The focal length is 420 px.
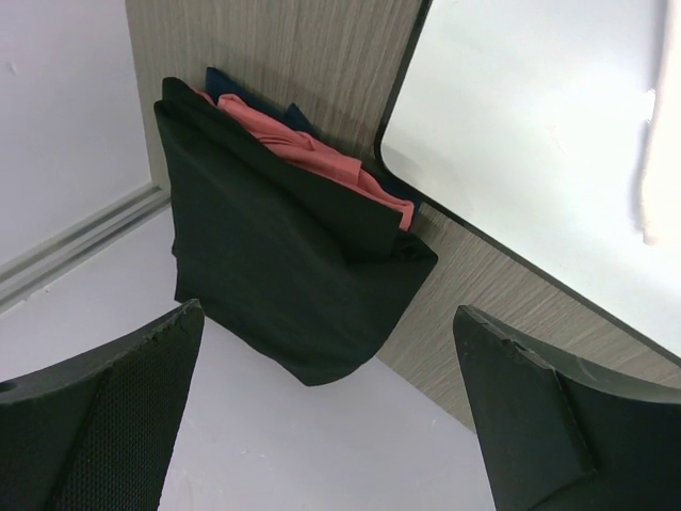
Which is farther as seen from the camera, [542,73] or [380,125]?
[380,125]

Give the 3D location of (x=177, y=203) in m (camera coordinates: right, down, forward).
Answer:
(-0.142, -0.045, 0.364)

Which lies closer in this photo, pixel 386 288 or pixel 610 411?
pixel 610 411

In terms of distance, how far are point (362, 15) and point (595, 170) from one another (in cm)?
16.2

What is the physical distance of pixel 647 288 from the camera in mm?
240

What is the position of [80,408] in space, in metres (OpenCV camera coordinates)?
(-0.048, 0.028, 0.076)

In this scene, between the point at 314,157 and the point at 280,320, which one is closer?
the point at 314,157

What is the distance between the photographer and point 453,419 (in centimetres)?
46.1

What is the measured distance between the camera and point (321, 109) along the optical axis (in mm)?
314

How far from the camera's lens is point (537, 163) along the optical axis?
0.240 m

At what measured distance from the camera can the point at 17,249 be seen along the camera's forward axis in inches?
17.39

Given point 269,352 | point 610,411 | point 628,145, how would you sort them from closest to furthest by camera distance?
point 610,411 < point 628,145 < point 269,352

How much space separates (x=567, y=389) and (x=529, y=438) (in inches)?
0.87

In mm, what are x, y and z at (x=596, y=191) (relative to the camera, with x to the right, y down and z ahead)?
(142, -36, 230)

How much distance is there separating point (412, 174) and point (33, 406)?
0.263m

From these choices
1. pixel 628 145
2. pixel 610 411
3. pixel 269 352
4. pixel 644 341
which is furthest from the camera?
pixel 269 352

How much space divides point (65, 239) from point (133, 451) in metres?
0.467

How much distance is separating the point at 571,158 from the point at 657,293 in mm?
95

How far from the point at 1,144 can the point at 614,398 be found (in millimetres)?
466

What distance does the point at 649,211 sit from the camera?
0.218m

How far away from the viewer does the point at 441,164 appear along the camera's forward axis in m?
0.278

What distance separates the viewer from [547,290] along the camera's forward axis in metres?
0.291

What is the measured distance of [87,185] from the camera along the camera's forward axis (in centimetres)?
46.7
